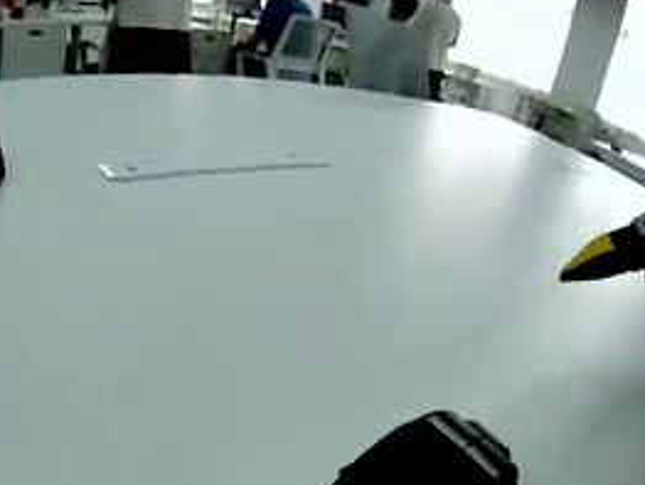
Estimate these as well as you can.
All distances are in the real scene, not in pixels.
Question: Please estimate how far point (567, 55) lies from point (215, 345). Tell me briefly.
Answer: roughly 600.6 cm

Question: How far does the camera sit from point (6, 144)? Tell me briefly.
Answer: 54.7 cm.

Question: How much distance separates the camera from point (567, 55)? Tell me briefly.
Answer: About 514.7 cm from the camera.

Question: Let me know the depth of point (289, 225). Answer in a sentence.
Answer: It's about 49.2 cm away.

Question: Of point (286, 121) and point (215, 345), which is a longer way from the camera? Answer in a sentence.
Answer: That would be point (286, 121).

